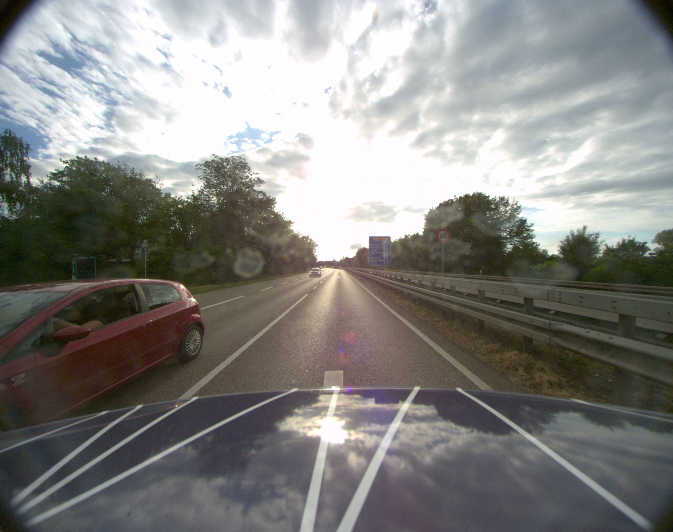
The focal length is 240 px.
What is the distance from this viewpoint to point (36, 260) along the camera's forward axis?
21.5 m

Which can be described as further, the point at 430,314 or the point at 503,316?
the point at 430,314

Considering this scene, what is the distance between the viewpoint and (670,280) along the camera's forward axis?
68.2 feet

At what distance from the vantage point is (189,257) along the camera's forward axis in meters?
22.0

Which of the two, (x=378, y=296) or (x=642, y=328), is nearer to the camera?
(x=642, y=328)

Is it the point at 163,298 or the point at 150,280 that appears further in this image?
the point at 150,280

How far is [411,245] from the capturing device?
2300 inches

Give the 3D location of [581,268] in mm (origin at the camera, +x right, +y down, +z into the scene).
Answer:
(30024, 12, 29143)

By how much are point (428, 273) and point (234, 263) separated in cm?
3111

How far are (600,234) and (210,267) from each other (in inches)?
1743

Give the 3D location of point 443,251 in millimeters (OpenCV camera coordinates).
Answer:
(16117, -2648, 35917)

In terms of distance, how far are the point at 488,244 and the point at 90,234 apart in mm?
44520

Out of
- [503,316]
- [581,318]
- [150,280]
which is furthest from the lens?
[150,280]

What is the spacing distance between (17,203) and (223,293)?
20946 mm

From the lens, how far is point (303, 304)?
420 inches

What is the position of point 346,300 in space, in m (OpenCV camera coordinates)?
(0.43, 1.53, 11.47)

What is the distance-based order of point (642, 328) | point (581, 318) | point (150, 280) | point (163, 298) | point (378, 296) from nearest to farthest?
point (642, 328) → point (581, 318) → point (163, 298) → point (378, 296) → point (150, 280)

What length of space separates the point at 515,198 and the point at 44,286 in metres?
50.4

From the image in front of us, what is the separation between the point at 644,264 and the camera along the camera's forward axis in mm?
22200

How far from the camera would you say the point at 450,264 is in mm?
36795

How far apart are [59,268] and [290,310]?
29275 millimetres

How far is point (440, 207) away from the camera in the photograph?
37.3 meters

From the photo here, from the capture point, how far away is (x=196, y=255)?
2541 cm
